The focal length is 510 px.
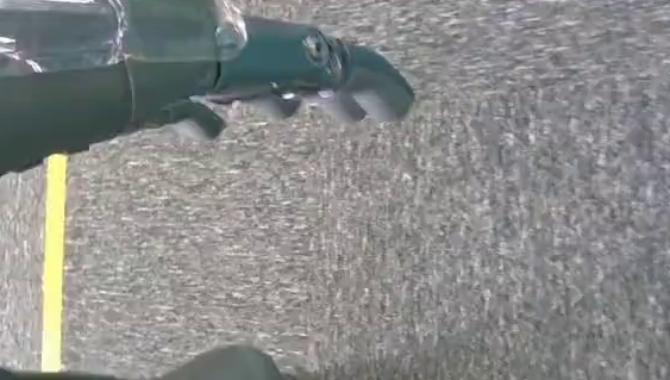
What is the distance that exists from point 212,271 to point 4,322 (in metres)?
0.322

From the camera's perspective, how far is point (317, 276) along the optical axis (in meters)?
0.502

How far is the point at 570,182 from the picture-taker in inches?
17.45

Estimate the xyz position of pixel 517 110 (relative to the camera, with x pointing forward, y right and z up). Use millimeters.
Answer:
(461, 157, 69)

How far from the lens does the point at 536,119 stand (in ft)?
1.494

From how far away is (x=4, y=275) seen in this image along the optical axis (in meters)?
0.624

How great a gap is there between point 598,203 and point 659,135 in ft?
0.229

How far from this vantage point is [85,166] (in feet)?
1.953

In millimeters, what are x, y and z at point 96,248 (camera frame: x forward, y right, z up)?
(583, -283, -69)

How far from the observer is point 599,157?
439 mm

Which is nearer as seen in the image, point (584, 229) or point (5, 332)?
point (584, 229)

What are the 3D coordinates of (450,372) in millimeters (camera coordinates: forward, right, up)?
(459, 103, -165)

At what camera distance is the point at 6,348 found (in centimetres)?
61.8

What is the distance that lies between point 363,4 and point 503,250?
26.8 cm

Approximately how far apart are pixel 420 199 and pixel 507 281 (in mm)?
104

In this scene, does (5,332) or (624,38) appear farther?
(5,332)

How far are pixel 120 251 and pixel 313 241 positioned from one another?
0.238 meters

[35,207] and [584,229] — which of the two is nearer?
[584,229]

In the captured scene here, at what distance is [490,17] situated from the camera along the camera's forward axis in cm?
47.3

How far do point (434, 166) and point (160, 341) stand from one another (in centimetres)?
35.2

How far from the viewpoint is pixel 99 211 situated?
0.585 meters
